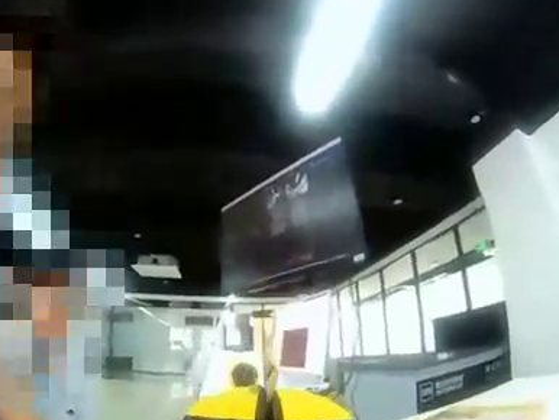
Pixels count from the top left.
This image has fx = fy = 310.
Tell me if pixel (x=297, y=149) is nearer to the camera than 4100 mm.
yes

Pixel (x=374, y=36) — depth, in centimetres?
From the lens, pixel (x=374, y=36) is about 182.4 cm away.

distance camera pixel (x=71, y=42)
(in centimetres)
From the lens, pixel (x=71, y=42) is about 161.7 cm away.

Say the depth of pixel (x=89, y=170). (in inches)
The distance from the camera to pixel (x=89, y=170) is 107.6 in.

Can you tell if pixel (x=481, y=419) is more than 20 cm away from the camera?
yes

